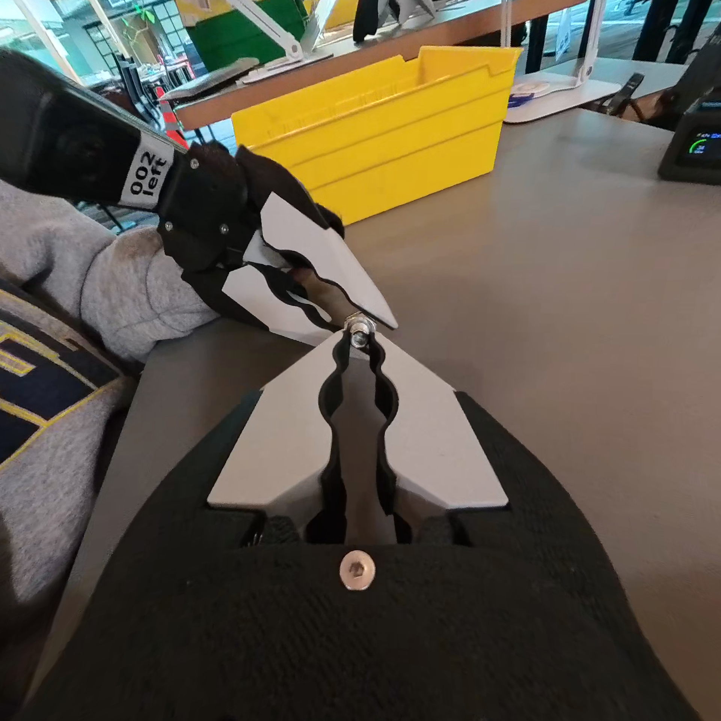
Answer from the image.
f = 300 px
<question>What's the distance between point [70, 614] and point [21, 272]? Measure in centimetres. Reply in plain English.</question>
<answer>I get 24.7 centimetres.</answer>
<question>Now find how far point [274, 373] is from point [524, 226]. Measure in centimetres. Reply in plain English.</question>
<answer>It's about 25.9 centimetres.</answer>
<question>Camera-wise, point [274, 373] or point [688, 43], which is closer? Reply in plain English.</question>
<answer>That's point [274, 373].</answer>
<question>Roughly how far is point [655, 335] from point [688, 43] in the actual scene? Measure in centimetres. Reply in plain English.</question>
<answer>Straight line: 246.8 centimetres.</answer>
